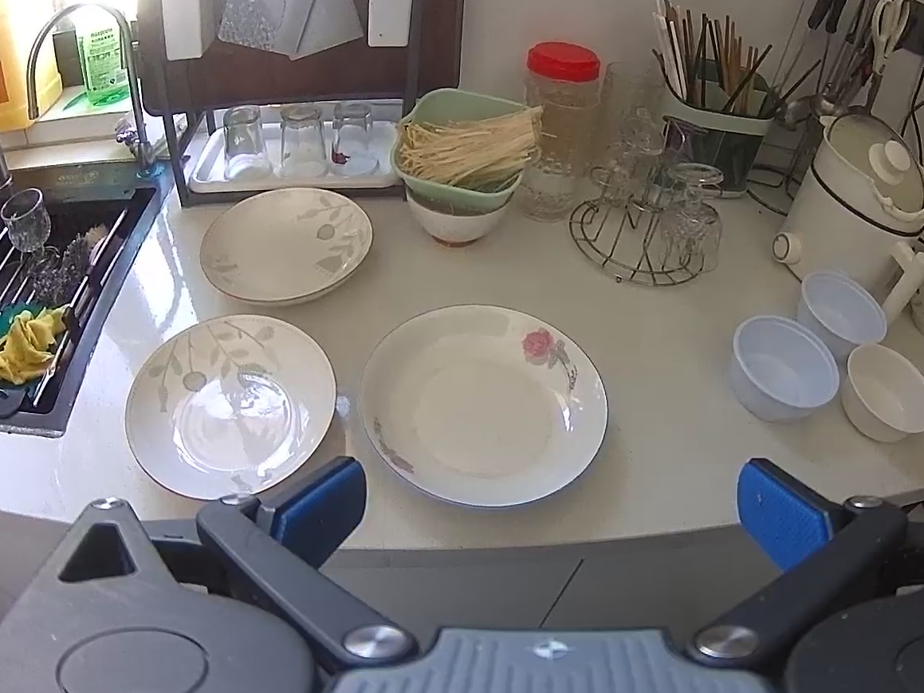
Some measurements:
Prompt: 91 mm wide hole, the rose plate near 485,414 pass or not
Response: no

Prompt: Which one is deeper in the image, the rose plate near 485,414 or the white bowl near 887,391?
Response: the white bowl

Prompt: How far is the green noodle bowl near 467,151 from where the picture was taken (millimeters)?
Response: roughly 573 mm

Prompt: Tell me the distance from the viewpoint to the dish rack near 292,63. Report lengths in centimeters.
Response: roughly 59.6 cm

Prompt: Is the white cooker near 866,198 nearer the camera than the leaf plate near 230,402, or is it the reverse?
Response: the leaf plate

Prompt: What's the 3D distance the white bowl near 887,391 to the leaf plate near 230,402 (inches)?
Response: roughly 26.4 in

